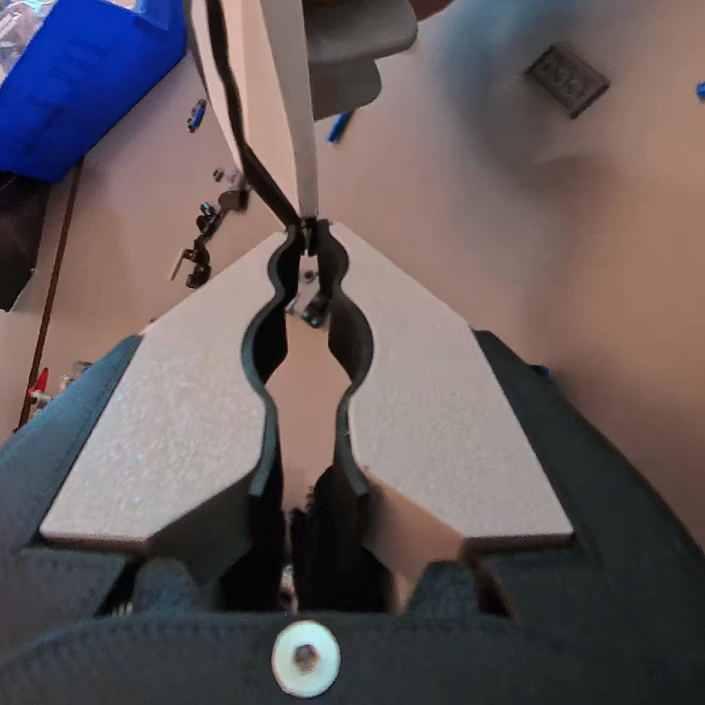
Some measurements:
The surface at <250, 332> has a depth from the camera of 94 millimetres.
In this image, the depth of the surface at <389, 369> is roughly 89 millimetres.
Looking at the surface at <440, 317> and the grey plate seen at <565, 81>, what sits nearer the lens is the surface at <440, 317>.
